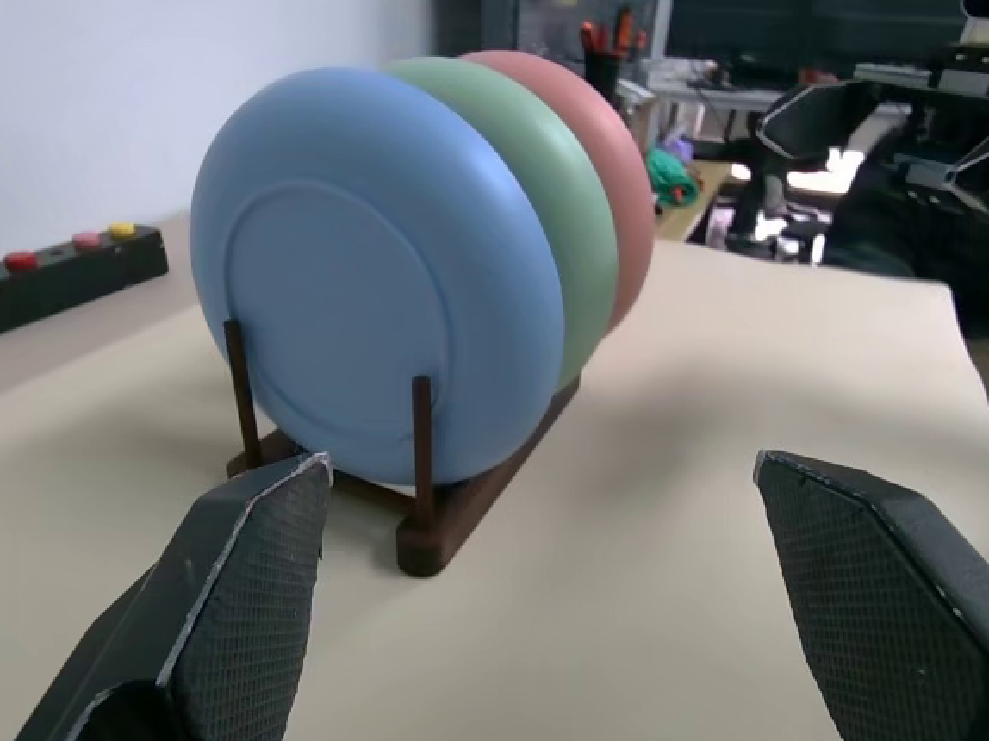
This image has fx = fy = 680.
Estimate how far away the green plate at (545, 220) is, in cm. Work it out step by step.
True size ≈ 14.4 cm
Opposite edges: (458, 61), (606, 330)
Size in pixels = √((606 − 458)² + (330 − 61)²) = 307 px
Depth = focal length × true size / size in pixels = 680 × 14.4 / 307 = 31.9 cm
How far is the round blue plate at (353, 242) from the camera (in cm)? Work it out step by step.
True size ≈ 17.5 cm
Opposite edges: (254, 98), (502, 458)
Size in pixels = √((502 − 254)² + (458 − 98)²) = 437 px
Depth = focal length × true size / size in pixels = 680 × 17.5 / 437 = 27.2 cm
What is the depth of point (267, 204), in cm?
26.9
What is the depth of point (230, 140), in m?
0.27
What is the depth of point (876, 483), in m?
0.08
